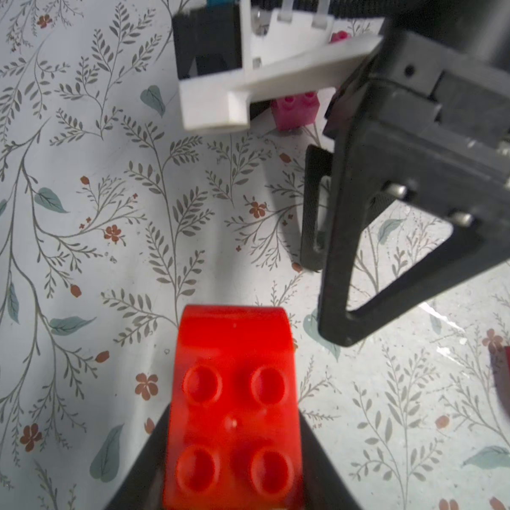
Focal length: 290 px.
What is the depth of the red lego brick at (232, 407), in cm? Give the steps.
Actual size ≈ 3.1 cm
Edge pixels: (170, 407), (297, 407)
Apparent size = 297 − 170 = 127 px
Depth = focal length × actual size / apparent size = 290 × 3.1 / 127 = 7.1 cm
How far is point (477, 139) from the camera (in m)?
0.08
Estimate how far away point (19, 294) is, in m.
0.21
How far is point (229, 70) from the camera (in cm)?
12.6
